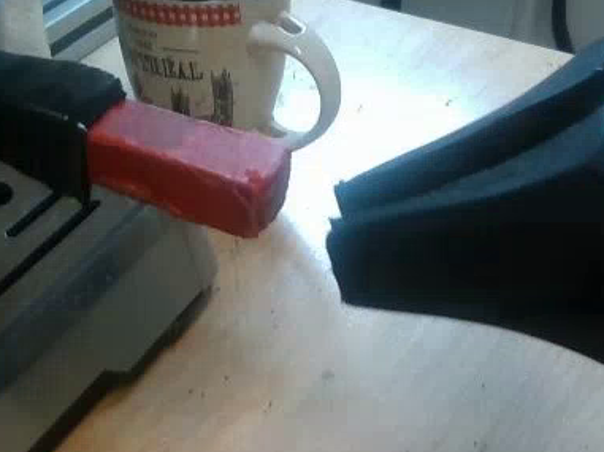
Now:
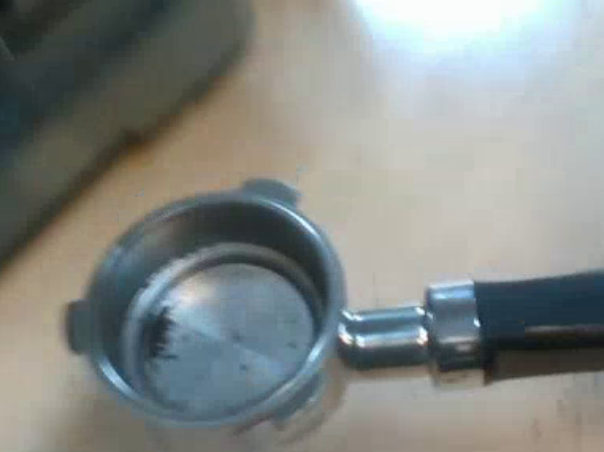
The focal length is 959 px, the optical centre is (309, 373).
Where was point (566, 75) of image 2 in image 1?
hidden
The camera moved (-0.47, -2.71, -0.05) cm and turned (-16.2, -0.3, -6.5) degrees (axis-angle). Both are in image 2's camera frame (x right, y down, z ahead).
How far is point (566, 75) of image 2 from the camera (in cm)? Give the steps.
In image 1: hidden, so can't triangulate
Depth by eye ≈ 41.6 cm
